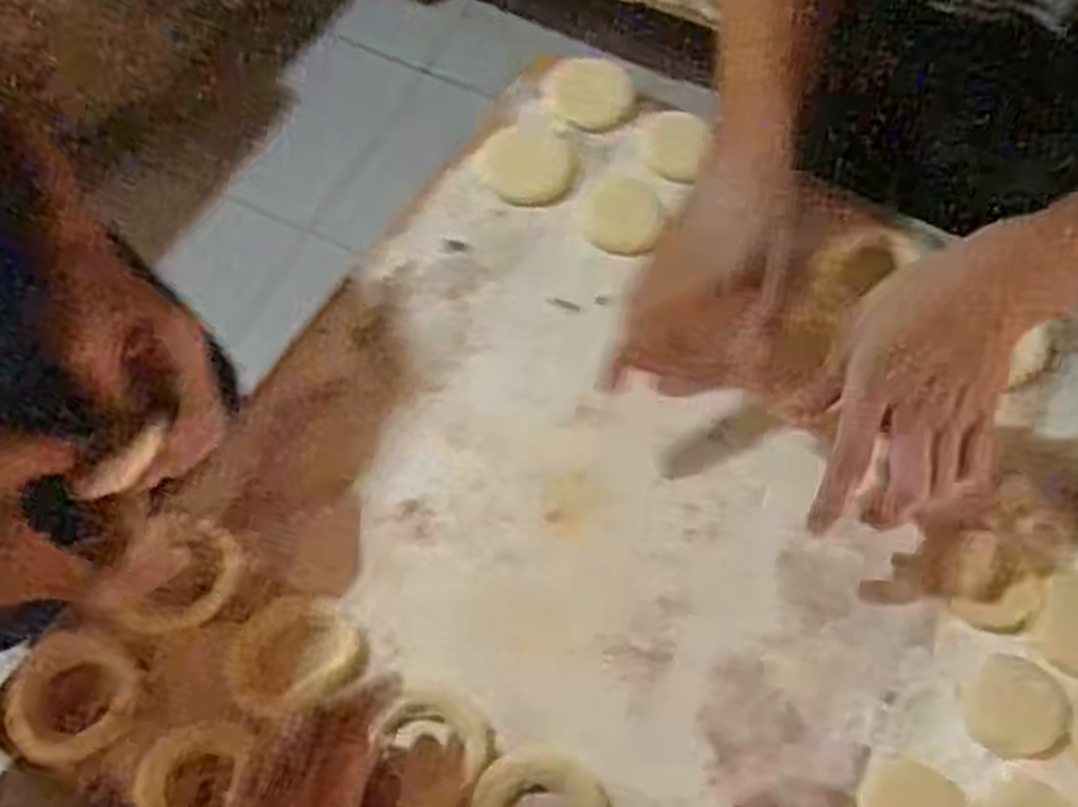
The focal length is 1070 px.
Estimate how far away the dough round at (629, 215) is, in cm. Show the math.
Opposite edges: (582, 215), (665, 215)
Real size ≈ 5.5 cm
Apparent size = 665 − 582 = 83 px
Depth = focal length × real size / apparent size = 1070 × 5.5 / 83 = 70.9 cm
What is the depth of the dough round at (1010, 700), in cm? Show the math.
Opposite edges: (962, 707), (1072, 707)
Real size ≈ 5.9 cm
Apparent size = 1072 − 962 = 110 px
Depth = focal length × real size / apparent size = 1070 × 5.9 / 110 = 57.4 cm
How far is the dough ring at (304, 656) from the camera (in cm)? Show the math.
Opposite edges: (231, 696), (349, 618)
Real size ≈ 8.0 cm
Apparent size = √((349 − 231)² + (696 − 618)²) = 141 px
Depth = focal length × real size / apparent size = 1070 × 8.0 / 141 = 60.7 cm
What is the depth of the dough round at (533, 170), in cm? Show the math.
Opposite edges: (476, 165), (578, 165)
Real size ≈ 7.0 cm
Apparent size = 578 − 476 = 102 px
Depth = focal length × real size / apparent size = 1070 × 7.0 / 102 = 73.4 cm
